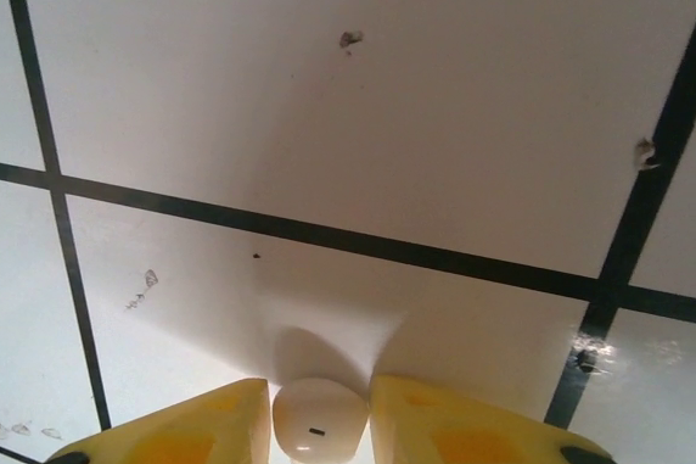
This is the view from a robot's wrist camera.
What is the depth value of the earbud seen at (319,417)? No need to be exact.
4 in
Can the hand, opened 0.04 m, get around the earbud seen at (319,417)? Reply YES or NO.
YES
